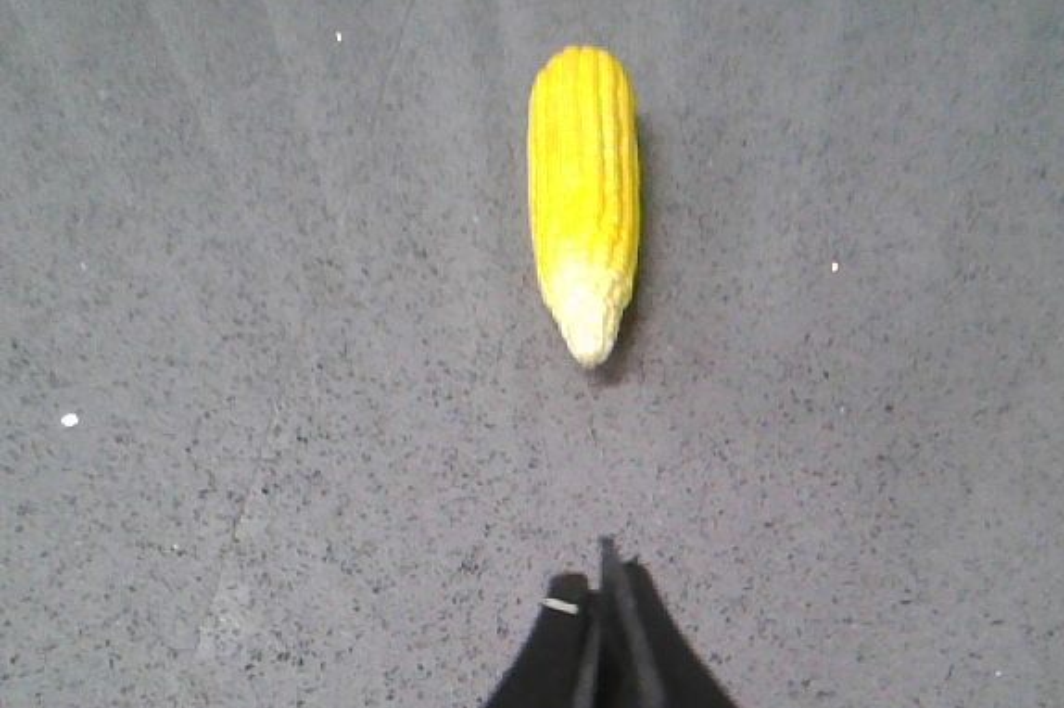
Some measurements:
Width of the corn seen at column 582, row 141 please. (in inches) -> 1.8 in
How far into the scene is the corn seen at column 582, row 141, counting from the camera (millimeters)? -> 390 mm
